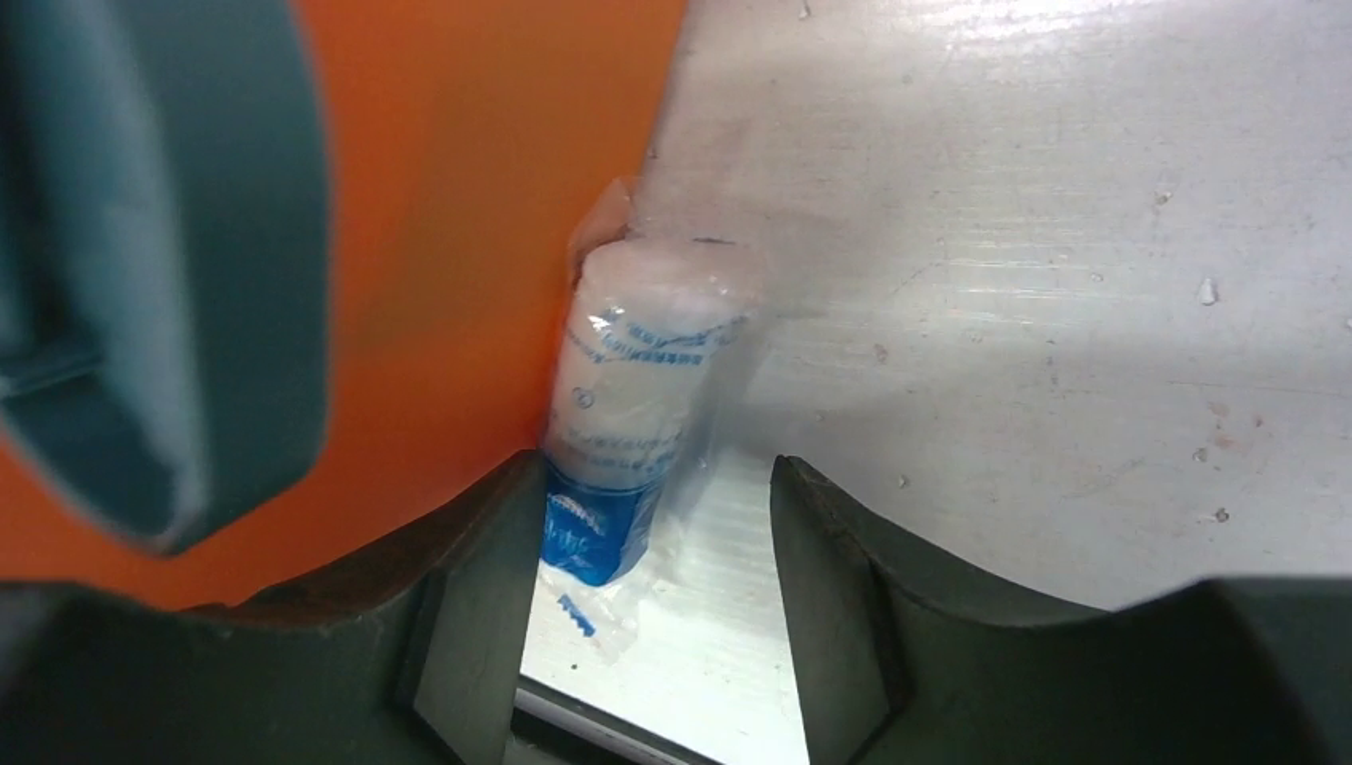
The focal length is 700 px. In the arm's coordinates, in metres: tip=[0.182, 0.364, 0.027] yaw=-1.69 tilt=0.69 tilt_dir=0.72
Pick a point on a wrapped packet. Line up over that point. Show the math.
Wrapped packet: at (646, 375)
Spot straight below the gripper: (656, 466)
Gap right in the image ≈ 0.005 m
Gap up in the image ≈ 0.027 m
Image right, in the arm's axes = (cos(yaw), sin(yaw)) = (cos(-1.69), sin(-1.69)) = (-0.119, -0.993)
Image up, in the arm's axes = (-sin(yaw), cos(yaw)) = (0.993, -0.119)
Move = gap right × image right + gap up × image up = 0.005 × (-0.119, -0.993) + 0.027 × (0.993, -0.119) = (0.026, -0.008) m
New position = tip + move = (0.182, 0.364) + (0.026, -0.008) = (0.208, 0.356) m
Length of the move = √(0.026² + (-0.008)²) = 0.027 m
Lined up to begin with (within 0.02 m)? 0.027 ≥ 0.02, so no
